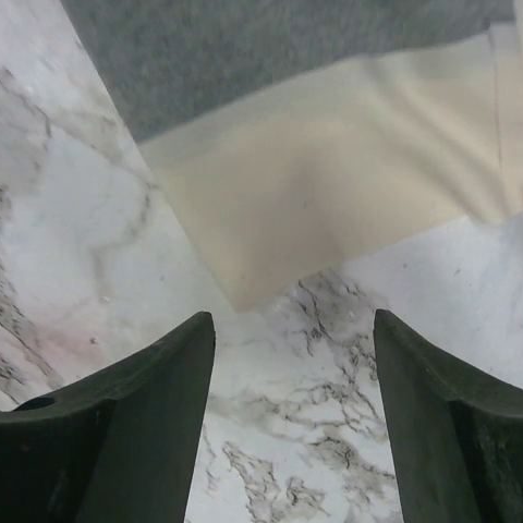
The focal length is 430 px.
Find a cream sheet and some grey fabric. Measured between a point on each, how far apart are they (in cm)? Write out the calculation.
Cream sheet: at (362, 153), depth ~ 16.4 cm
Grey fabric: at (172, 59), depth ~ 14.6 cm
Difference in the image plane ~ 7.3 cm
Depth difference = 16.4 - 14.6 = 1.8 cm
Total distance = sqrt(difference in the image plane**2 + depth difference**2) = sqrt(7.3**2 + 1.8**2) = 7.5 cm
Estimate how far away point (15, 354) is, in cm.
18.7
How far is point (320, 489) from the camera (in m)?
0.23
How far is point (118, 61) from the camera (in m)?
0.15
